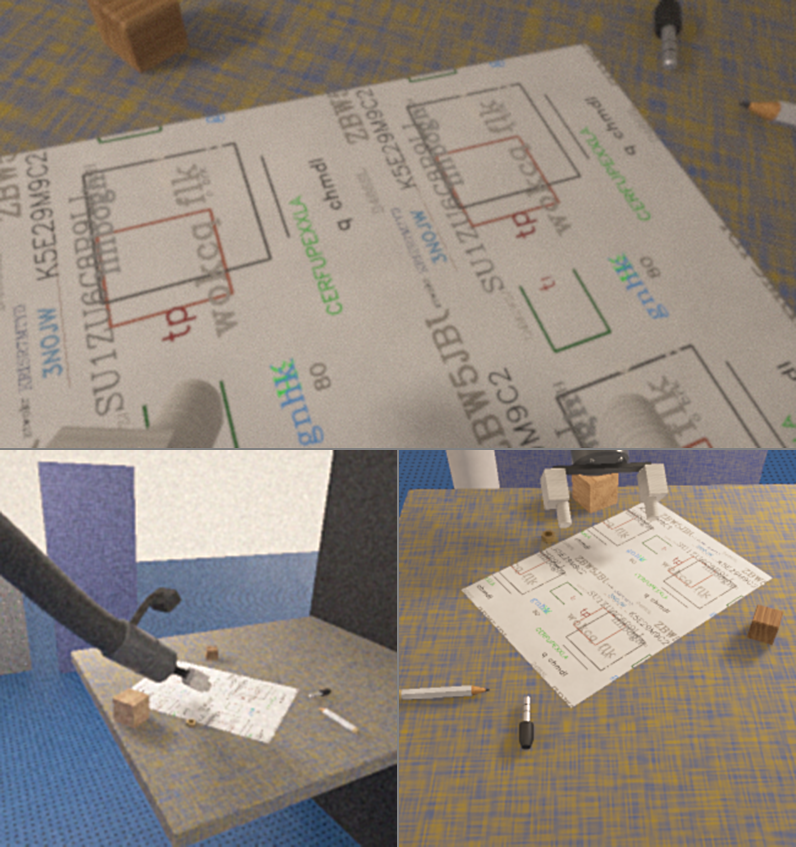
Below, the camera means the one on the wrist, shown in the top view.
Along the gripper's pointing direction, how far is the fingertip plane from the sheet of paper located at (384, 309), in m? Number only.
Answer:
0.066
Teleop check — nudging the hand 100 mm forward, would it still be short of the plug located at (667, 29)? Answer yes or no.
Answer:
Yes.
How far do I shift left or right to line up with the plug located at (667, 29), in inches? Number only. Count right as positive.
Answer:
+5.5
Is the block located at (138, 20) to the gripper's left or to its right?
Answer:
left
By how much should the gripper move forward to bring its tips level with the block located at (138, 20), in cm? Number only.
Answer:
13.0
